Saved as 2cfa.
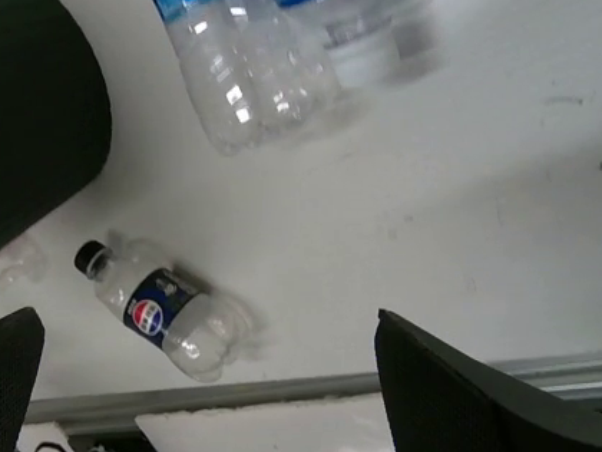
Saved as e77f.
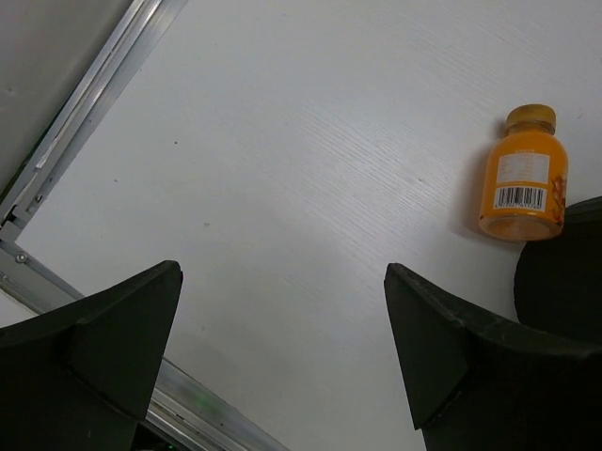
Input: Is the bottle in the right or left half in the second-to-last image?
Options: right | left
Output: left
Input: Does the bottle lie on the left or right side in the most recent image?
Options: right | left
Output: right
